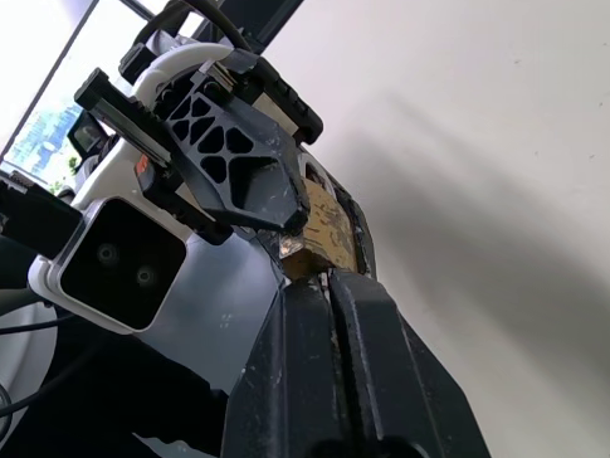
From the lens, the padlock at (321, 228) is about 0.106 m away.
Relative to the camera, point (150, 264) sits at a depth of 0.182 m.
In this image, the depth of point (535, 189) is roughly 0.236 m.
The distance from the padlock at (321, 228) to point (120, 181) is 0.100 m.
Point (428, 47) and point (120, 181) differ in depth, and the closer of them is point (120, 181).
